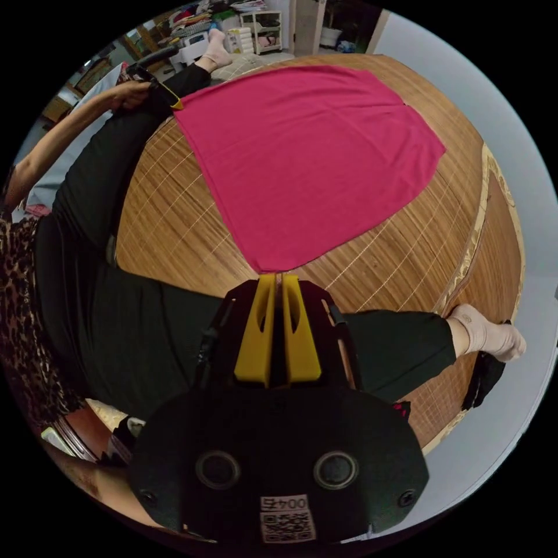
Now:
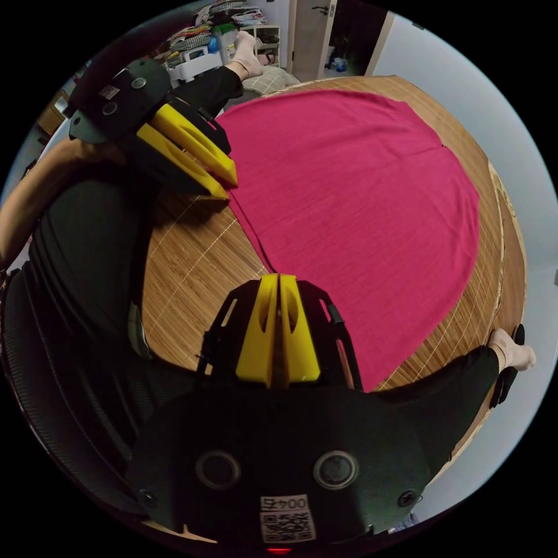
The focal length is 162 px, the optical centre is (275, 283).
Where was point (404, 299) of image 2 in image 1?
[272, 222]
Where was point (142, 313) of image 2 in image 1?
[116, 242]
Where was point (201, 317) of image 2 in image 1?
[142, 238]
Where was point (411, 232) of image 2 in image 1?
[290, 168]
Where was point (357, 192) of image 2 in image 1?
[242, 147]
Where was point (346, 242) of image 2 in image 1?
[222, 182]
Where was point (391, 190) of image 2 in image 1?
[278, 140]
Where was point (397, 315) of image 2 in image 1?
[263, 235]
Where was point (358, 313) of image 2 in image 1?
[226, 230]
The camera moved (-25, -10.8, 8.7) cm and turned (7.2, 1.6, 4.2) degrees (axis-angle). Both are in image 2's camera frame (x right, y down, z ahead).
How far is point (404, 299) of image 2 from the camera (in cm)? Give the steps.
In image 1: (272, 222)
Lens distortion: too large to triangulate
Depth by eye ~ 23.3 cm
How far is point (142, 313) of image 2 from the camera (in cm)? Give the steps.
In image 1: (116, 242)
Lens distortion: too large to triangulate
Depth by eye ~ 25.8 cm
